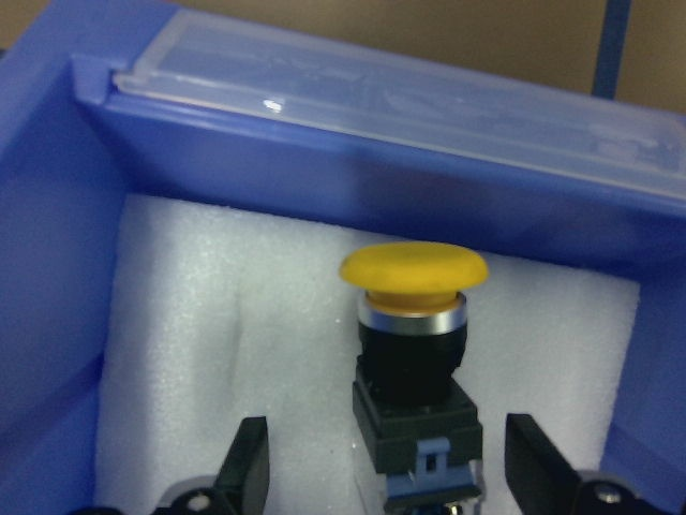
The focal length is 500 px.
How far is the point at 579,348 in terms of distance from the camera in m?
0.171

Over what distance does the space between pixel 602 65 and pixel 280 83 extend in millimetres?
138

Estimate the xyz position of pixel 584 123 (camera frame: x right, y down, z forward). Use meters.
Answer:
(0.067, -0.038, 0.139)

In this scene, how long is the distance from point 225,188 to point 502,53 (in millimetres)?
117

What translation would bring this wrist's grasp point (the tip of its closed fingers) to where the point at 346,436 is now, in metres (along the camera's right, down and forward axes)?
(-0.012, 0.001, 0.004)

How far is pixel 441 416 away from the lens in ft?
0.407

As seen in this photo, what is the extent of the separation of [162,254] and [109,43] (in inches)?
2.39

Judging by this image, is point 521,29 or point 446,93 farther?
point 521,29

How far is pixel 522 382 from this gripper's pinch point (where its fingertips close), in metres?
0.051

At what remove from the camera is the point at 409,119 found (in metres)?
0.125

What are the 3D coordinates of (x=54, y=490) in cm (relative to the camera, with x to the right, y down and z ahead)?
(-7.9, 6.2, 13.3)

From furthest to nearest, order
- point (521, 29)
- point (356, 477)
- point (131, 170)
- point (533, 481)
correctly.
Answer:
point (521, 29) > point (356, 477) > point (131, 170) > point (533, 481)

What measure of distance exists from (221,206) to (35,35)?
63 mm

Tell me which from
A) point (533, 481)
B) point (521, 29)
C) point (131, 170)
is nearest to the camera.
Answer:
point (533, 481)

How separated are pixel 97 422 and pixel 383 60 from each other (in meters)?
0.138

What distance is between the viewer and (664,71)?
194 millimetres

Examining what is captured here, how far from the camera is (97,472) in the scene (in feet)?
0.515

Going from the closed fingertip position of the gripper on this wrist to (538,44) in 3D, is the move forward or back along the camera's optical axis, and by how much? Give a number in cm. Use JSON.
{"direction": "forward", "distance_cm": 2.7}

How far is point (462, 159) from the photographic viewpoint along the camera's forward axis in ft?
0.405

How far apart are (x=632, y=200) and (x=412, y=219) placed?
0.059 meters

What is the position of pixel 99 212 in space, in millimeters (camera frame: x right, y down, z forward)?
(-67, -13, 134)

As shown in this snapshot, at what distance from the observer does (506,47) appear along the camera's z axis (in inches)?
7.32

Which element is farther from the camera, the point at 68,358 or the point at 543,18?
the point at 543,18

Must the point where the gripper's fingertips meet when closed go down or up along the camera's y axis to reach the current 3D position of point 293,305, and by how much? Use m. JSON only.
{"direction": "up", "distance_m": 0.043}

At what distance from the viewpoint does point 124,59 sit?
112mm

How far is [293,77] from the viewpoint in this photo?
0.407ft

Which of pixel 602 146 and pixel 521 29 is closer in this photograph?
pixel 602 146
